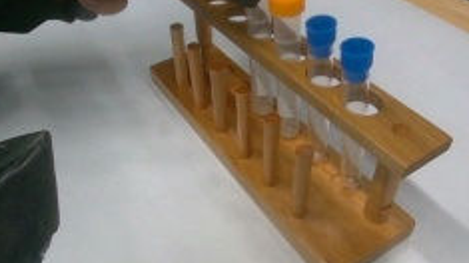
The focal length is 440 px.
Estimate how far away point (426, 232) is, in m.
0.27
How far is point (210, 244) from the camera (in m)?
0.27
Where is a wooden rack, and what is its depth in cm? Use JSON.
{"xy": [342, 226], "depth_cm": 26.1}
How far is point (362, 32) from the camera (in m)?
0.45
